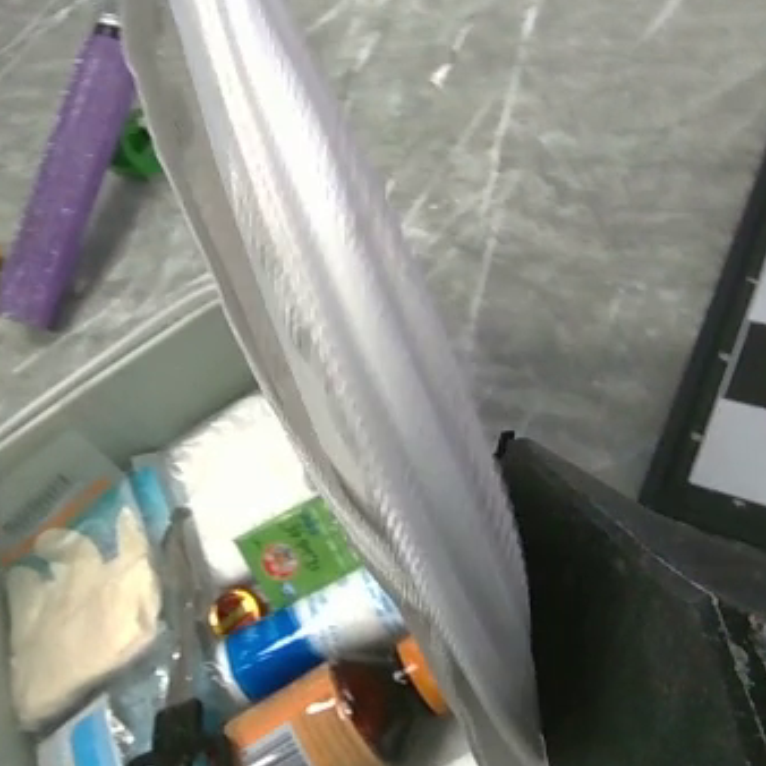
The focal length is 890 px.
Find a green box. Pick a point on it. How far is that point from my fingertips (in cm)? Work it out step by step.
Where the fingertips would meet: at (241, 459), depth ≈ 14.9 cm
Green box: at (298, 551), depth ≈ 37.2 cm
Ahead = object depth - fingertip depth = 37.2 - 14.9 = 22.3 cm
Right of the fingertips ≈ 1.6 cm
Down from the fingertips ≈ 6.6 cm
Straight-line distance = √(ahead² + right² + down²) = √(22.3² + 1.6² + 6.6²) = 23.3 cm
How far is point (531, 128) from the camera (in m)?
0.469
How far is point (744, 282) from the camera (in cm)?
35.9
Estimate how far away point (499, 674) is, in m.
0.109
